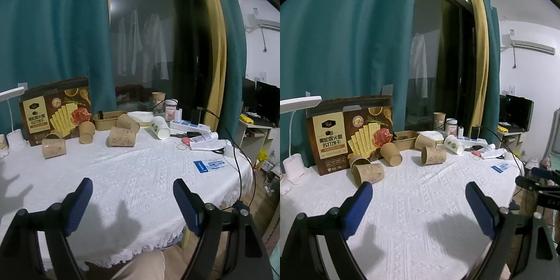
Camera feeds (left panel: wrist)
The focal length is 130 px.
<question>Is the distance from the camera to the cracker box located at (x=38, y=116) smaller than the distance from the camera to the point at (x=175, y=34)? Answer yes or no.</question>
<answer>yes</answer>
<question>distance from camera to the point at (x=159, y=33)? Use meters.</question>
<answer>approximately 1.109 meters</answer>
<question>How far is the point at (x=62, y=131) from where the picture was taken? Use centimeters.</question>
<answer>approximately 50.5 centimeters</answer>
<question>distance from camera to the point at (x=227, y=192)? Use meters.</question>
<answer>approximately 0.294 meters</answer>
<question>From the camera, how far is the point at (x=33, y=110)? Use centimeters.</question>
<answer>approximately 41.2 centimeters</answer>
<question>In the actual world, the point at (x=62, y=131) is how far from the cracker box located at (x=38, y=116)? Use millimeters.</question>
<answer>approximately 133 millimeters</answer>
